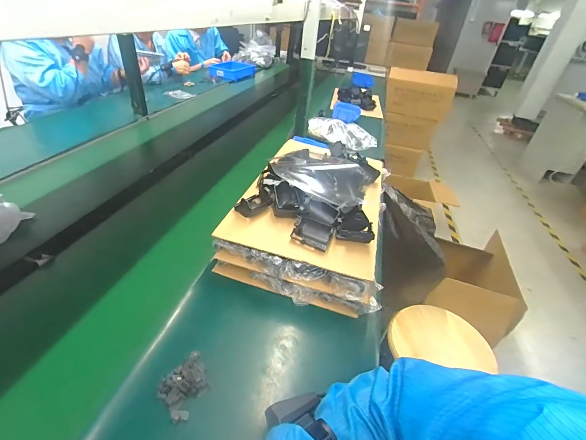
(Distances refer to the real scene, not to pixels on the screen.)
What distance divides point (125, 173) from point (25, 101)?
512 millimetres

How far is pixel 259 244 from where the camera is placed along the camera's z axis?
57.0 cm

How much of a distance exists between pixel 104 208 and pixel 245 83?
5.396ft

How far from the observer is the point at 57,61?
1218 mm

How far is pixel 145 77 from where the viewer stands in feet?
5.180

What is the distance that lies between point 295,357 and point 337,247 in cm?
20.5

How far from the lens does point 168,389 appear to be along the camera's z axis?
0.413 meters

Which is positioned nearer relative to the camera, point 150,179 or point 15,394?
point 15,394

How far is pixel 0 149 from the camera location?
119.2 centimetres

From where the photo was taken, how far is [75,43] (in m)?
1.290

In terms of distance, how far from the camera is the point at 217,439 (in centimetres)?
38.9

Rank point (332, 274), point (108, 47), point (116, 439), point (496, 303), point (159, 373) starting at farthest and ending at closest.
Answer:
1. point (108, 47)
2. point (496, 303)
3. point (332, 274)
4. point (159, 373)
5. point (116, 439)

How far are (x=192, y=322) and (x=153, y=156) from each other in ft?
3.835

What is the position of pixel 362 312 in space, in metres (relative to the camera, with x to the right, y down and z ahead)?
(0.130, 0.172, 0.563)

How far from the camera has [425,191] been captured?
6.240 ft

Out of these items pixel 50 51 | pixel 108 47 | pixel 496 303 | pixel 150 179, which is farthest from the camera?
pixel 108 47

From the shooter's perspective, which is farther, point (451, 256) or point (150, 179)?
point (451, 256)

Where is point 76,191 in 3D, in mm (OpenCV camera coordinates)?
(-841, -110, 1171)

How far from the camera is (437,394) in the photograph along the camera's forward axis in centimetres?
31.1

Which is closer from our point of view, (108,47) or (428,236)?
(428,236)

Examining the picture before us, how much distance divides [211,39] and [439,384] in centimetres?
247.0

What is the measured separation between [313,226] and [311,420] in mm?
315

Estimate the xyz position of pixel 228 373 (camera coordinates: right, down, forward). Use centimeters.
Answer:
(-9.6, 23.0, 45.3)
